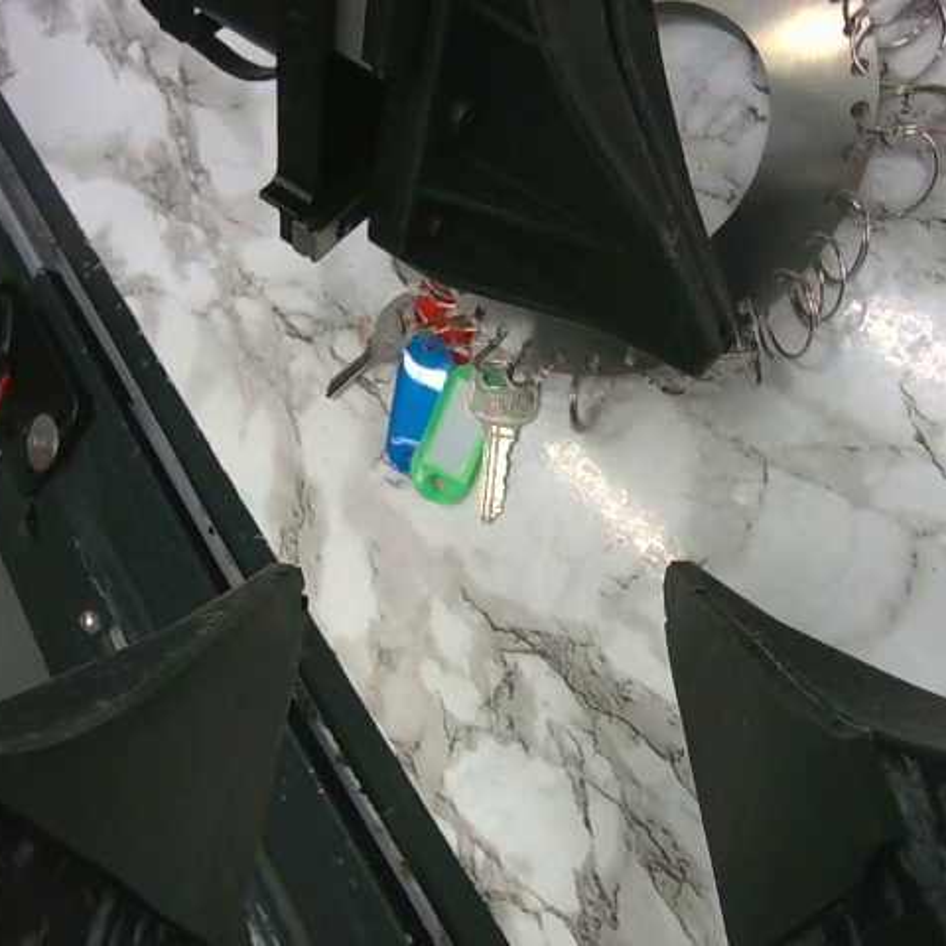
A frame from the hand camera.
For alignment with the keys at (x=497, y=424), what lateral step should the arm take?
Around 0.2 centimeters right.
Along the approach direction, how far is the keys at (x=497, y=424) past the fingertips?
The keys at (x=497, y=424): 9.7 centimeters.
